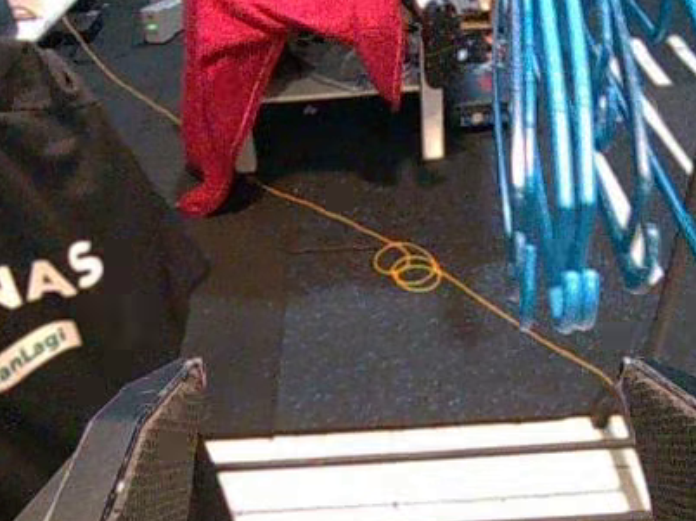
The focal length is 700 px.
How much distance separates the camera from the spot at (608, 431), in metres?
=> 1.074 m.
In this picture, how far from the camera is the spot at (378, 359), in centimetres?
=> 123.8 cm.
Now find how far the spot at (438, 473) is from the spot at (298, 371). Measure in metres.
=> 0.317 m.
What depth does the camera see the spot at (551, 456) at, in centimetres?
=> 105.3 cm.
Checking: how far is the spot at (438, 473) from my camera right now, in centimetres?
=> 104.2 cm.
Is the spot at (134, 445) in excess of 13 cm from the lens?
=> No.
